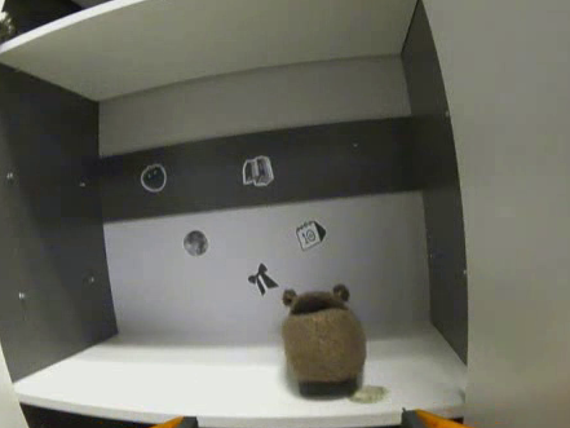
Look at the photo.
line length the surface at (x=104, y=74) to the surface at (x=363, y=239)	463 mm
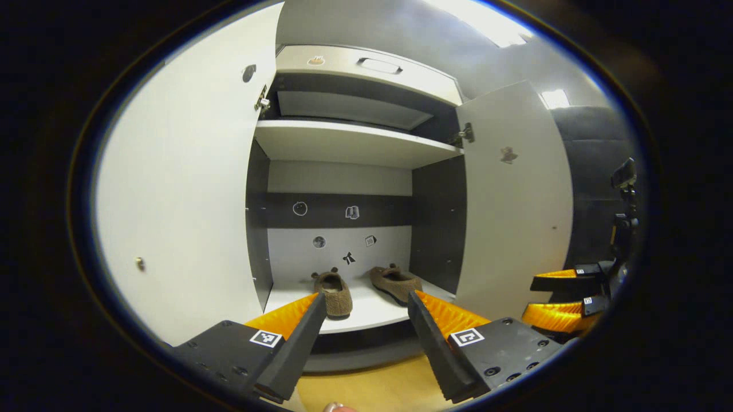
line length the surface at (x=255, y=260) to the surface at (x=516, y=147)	621 mm
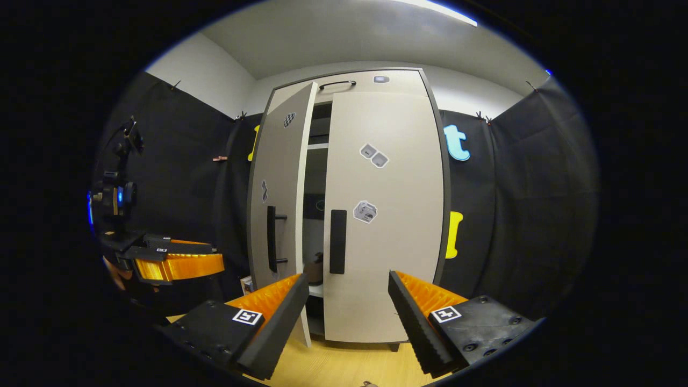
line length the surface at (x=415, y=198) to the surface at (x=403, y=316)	244 mm
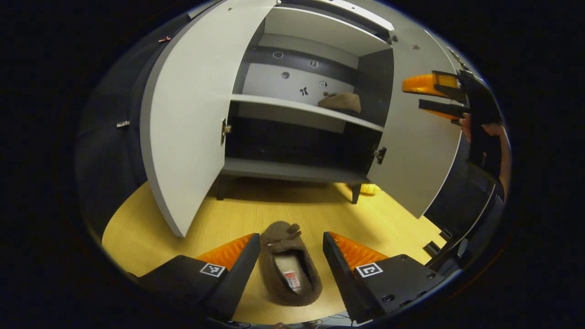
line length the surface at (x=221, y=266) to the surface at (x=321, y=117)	626 mm
